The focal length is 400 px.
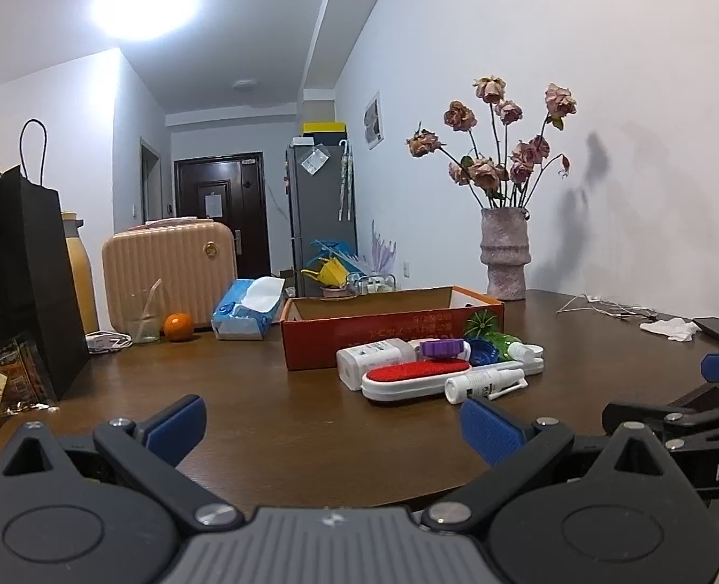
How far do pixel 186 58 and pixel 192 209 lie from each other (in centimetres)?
219.8

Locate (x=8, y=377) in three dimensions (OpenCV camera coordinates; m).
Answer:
(-0.460, 0.112, 0.366)

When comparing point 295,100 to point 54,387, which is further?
point 295,100

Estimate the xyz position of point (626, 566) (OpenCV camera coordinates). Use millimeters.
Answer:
(41, 40, 38)

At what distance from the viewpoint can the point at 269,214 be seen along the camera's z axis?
4.996m

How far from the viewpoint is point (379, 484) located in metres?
0.272

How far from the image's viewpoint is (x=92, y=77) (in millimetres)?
2371

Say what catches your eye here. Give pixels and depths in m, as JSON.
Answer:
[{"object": "black bag", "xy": [10, 285], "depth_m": 0.373}, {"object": "vase", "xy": [504, 253], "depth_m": 0.968}]

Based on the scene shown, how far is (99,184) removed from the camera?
2.503m

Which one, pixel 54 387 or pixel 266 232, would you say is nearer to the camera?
pixel 54 387

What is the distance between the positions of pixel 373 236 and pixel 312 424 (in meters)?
2.680

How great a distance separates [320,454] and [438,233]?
170.1 centimetres

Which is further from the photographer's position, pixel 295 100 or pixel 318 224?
pixel 295 100

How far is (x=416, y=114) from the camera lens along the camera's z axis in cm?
196.1

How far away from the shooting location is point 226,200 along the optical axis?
4.850m

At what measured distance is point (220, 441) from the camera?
345 millimetres

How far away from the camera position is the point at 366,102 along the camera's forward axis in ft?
9.131

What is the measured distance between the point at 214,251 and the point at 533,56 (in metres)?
1.074
